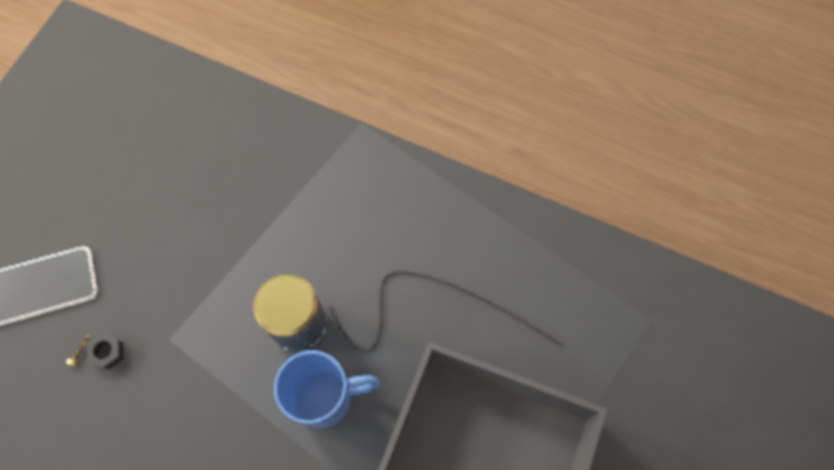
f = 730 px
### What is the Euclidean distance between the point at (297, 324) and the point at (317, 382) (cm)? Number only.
12

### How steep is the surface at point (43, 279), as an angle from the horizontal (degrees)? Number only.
0

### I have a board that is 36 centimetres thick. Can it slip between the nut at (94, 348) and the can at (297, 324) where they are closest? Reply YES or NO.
NO

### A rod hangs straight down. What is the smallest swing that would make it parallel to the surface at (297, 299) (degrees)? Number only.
90

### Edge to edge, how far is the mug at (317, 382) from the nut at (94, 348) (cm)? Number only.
23

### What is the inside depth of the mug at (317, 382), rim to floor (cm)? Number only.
10

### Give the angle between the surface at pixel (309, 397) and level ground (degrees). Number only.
0

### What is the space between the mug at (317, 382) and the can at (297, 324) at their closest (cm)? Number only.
2

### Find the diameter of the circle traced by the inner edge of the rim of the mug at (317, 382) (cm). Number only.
8

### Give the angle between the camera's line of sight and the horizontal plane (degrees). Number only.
69

